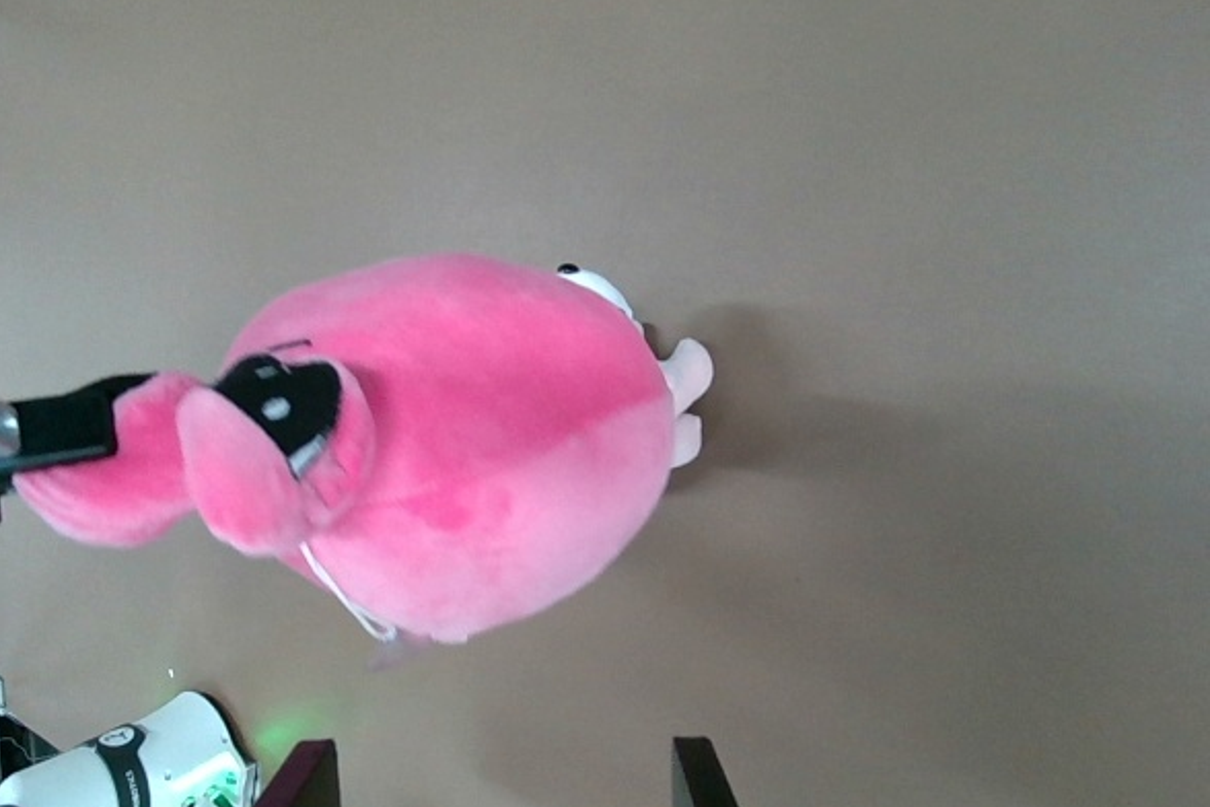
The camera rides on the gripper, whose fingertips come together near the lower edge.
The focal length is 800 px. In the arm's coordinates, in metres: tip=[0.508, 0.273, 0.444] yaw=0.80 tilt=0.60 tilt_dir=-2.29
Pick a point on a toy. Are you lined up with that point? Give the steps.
Toy: pixel (451, 447)
Where the gripper would land if it went straight down: (914, 482)
Error right in the picture ≈ -0.103 m
Error up in the picture ≈ 0.051 m
Picture right, in the arm's axes = (cos(yaw), sin(yaw)) = (cos(0.80), sin(0.80)) = (0.697, 0.717)
Picture up, in the arm's axes = (-sin(yaw), cos(yaw)) = (-0.717, 0.697)
Move = error right × picture right + error up × picture up = -0.103 × (0.697, 0.717) + 0.051 × (-0.717, 0.697) = (-0.108, -0.038) m
Goal = tip + move = (0.508, 0.273) + (-0.108, -0.038) = (0.400, 0.235) m
Distance to move = √((-0.108)² + (-0.038)²) = 0.114 m
Lined up (within 0.02 m)? 0.114 ≥ 0.02, so no
